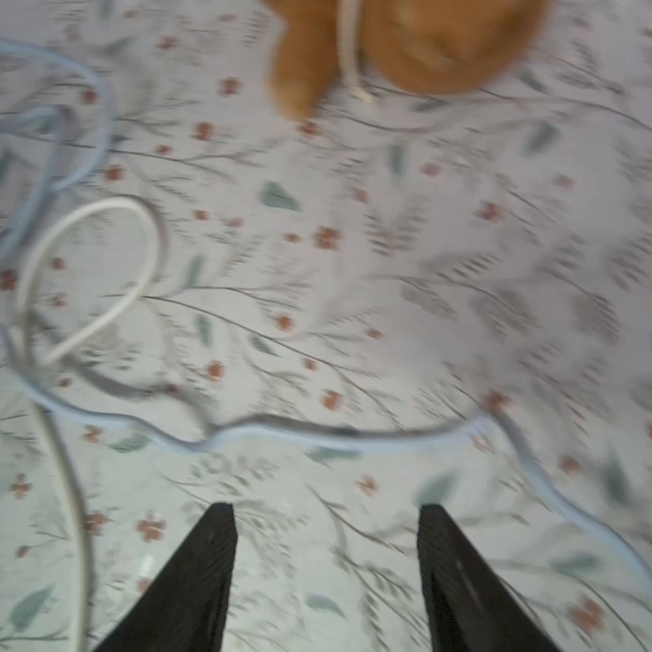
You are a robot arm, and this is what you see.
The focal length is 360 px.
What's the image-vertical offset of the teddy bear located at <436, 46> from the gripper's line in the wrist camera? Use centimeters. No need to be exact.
Up 12 centimetres
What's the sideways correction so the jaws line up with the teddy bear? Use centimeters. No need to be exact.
Right 6 centimetres
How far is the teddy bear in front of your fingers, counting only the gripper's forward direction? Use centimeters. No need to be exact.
About 19 centimetres
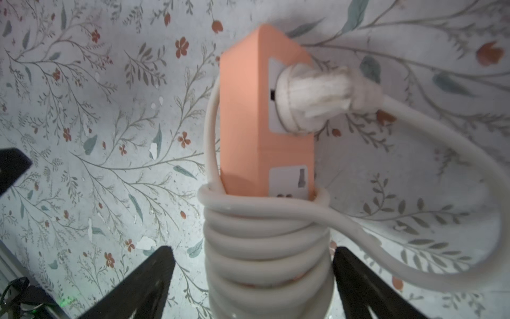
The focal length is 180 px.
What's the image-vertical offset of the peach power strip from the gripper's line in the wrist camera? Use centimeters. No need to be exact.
Up 5 centimetres
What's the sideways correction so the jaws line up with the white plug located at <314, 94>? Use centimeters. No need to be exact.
Right 3 centimetres
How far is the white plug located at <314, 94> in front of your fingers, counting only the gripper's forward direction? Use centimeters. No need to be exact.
About 2 centimetres
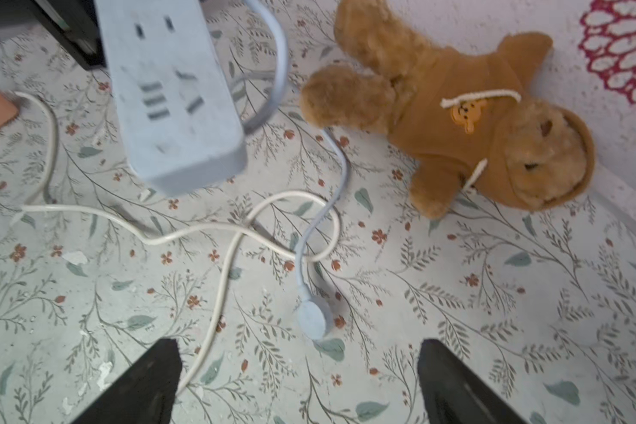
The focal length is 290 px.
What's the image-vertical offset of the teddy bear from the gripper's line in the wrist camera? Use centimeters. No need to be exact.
Up 3 centimetres
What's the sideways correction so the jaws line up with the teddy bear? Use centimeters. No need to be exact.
Right 16 centimetres
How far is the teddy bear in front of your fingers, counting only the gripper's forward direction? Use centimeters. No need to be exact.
About 25 centimetres
